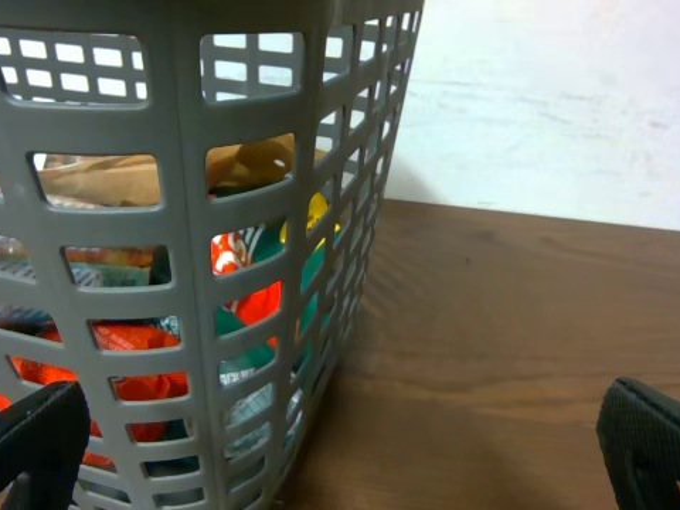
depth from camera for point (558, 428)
That's 30.4 centimetres.
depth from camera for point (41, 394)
That's 8.6 centimetres.
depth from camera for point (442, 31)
That's 51.3 centimetres.
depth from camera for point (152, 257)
That's 21.1 centimetres.
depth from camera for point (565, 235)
That's 55.0 centimetres.
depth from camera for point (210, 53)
That's 33.9 centimetres.
